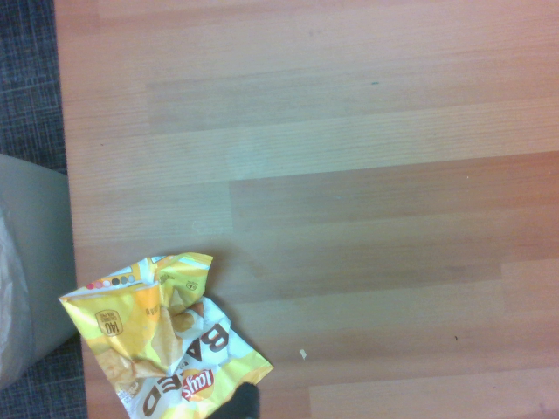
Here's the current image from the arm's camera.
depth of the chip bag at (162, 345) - 37.7 centimeters
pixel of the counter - (349, 193)
